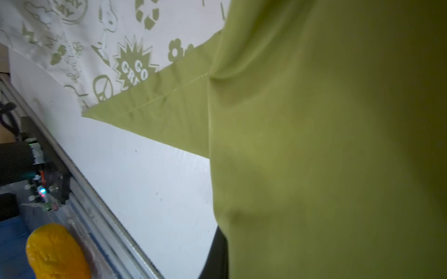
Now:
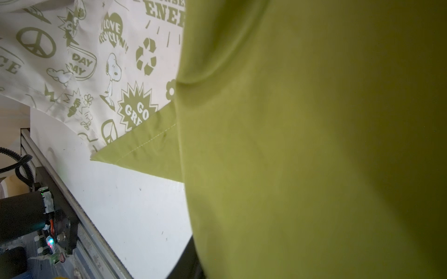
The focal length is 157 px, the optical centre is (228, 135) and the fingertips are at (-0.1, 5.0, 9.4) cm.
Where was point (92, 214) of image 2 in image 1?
[85, 170]
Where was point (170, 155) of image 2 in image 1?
[170, 121]
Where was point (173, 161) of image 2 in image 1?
[172, 127]
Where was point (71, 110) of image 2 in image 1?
[55, 58]
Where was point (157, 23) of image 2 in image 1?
out of view
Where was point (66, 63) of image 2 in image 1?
[48, 0]
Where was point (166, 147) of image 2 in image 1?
[165, 112]
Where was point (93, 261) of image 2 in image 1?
[87, 212]
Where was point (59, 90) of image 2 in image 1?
[39, 31]
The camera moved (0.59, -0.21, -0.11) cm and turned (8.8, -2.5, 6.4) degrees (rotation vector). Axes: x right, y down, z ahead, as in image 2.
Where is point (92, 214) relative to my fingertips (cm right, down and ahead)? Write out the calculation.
Same point in image 1: (85, 170)
Lens distortion: small
Without the rotation = (85, 170) rotated by (-8.8, 2.5, -6.4) degrees = (96, 210)
Parallax in x = 96 − 92 = 4 px, too small to triangulate
Estimated depth ≈ 22.1 cm
Right of the camera ≈ -19.4 cm
Down from the camera ≈ 10.4 cm
Offset = (right, down, depth) − fingertips = (-19.4, 10.4, 22.1) − (-0.1, 5.0, 9.4) = (-19.3, 5.4, 12.7) cm
Between the fingers? no
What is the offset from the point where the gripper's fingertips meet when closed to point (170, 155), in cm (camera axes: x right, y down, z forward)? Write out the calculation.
Same point in image 1: (170, 121)
Lens distortion: small
Without the rotation = (170, 121) rotated by (-8.8, 2.5, -6.4) degrees = (178, 151)
Parallax in x = 178 − 170 = 8 px, too small to triangulate
Estimated depth ≈ 12.6 cm
Right of the camera = (x − centre x) × depth / focal length = (170 − 228) × 12.6 / 157 = -4.7 cm
Down from the camera = (y − centre y) × depth / focal length = (155 − 135) × 12.6 / 157 = 1.6 cm
Offset = (right, down, depth) − fingertips = (-4.7, 1.6, 12.6) − (-0.1, 5.0, 9.4) = (-4.6, -3.4, 3.2) cm
Between the fingers? no
